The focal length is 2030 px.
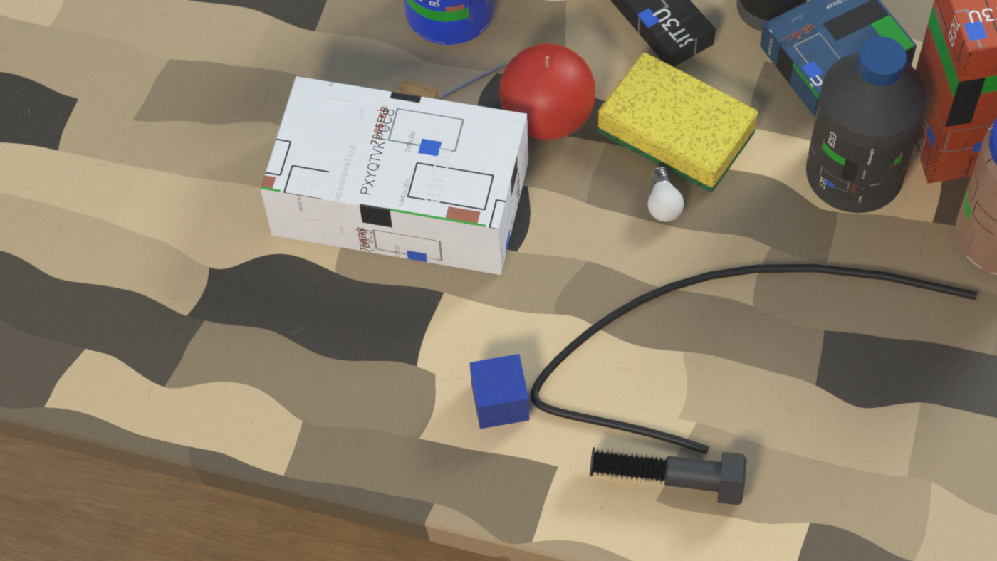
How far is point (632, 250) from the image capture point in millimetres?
1407

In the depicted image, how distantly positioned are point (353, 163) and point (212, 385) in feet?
0.582

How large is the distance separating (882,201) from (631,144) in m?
0.180

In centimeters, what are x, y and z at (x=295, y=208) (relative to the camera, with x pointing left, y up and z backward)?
(13.8, 4.9, -137.9)

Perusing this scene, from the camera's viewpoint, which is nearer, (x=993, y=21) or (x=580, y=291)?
(x=993, y=21)

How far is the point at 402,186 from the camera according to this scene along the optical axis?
4.469 ft

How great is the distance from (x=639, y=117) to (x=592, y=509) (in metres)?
0.289

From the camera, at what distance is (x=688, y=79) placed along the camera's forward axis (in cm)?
144.2

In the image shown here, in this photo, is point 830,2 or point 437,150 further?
point 830,2

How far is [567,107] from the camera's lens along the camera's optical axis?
1407mm

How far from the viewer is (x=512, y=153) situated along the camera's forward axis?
1.373 meters

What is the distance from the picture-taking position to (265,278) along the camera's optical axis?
4.606 feet

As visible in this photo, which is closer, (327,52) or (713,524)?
(713,524)

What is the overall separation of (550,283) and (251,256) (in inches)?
8.25

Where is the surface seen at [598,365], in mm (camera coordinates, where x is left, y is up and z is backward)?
(-67, -57, -1365)

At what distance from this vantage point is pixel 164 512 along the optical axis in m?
2.100

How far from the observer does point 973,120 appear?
4.470ft
